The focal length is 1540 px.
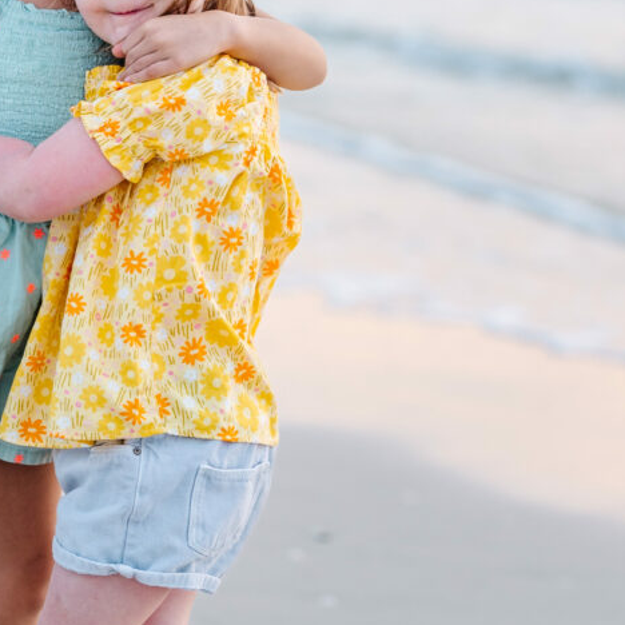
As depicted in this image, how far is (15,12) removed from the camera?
2.32 metres

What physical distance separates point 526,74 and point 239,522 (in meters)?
8.98

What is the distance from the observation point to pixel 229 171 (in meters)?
2.20

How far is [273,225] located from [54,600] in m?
0.65

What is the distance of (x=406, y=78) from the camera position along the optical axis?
10.4 metres

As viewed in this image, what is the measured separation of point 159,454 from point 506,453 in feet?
8.50

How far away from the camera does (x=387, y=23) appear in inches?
496

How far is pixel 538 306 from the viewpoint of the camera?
5.96m

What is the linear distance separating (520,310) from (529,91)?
4723mm

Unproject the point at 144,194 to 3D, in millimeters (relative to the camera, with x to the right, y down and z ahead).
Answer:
(-241, -170, 2210)

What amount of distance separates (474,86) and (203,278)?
27.5ft

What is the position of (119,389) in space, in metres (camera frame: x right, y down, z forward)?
(-0.27, 0.11, 2.17)

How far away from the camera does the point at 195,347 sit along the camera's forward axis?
221 centimetres

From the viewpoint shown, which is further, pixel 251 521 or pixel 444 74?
pixel 444 74

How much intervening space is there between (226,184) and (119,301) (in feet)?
0.74

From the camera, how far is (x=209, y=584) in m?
2.23

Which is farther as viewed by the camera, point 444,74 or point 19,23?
point 444,74

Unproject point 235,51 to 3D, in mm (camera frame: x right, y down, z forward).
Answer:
(-113, -386, 2271)

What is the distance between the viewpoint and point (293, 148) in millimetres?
8051

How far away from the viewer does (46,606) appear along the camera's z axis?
7.41 ft
